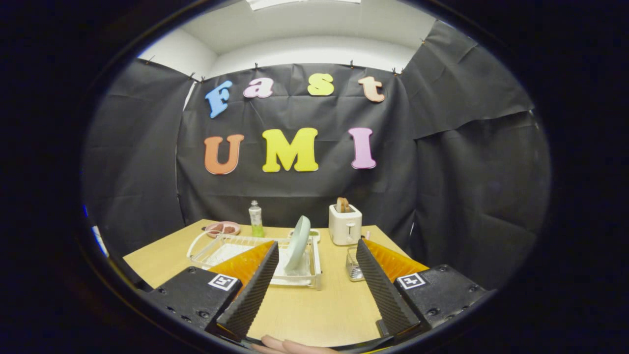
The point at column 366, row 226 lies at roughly 86.7cm from the camera.
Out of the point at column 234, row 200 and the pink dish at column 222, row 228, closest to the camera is the pink dish at column 222, row 228.
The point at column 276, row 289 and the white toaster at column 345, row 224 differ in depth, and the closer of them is the point at column 276, row 289.
